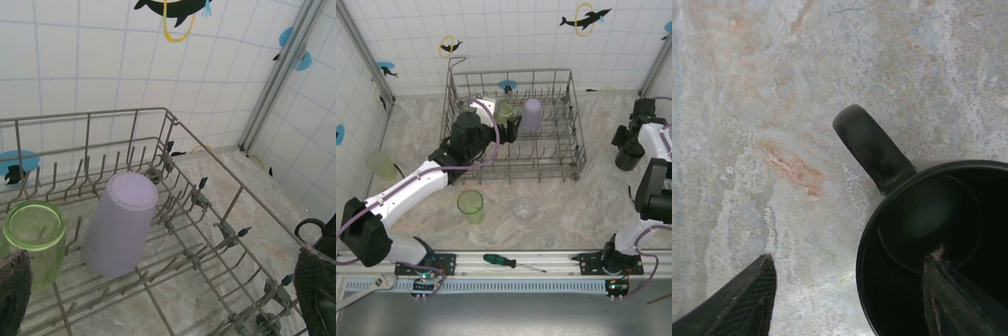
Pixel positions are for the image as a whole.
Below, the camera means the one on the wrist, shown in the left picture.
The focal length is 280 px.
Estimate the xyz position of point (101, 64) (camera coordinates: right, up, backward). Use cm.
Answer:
(-11.6, 18.1, -47.5)

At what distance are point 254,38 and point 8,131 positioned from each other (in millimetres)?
547

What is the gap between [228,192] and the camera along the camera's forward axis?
635mm

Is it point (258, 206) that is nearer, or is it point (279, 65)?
point (258, 206)

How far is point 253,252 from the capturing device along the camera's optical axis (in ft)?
1.683

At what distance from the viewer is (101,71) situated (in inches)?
19.07

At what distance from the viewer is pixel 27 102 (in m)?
0.449

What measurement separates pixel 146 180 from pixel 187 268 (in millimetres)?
194

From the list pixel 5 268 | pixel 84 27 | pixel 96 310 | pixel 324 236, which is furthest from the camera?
pixel 324 236

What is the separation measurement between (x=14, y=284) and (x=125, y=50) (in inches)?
18.50

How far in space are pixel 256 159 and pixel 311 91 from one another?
24.8 centimetres

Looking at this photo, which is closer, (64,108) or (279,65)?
(64,108)

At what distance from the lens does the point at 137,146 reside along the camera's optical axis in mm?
644

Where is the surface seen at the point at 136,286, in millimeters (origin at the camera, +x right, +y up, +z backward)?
(-44, -166, -381)

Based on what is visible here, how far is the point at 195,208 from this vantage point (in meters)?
0.568

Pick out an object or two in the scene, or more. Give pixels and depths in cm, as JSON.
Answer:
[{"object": "green cup", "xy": [31, 238], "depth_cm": 28.6}]

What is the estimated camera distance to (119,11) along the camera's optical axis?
1.432ft

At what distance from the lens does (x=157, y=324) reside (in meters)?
0.371
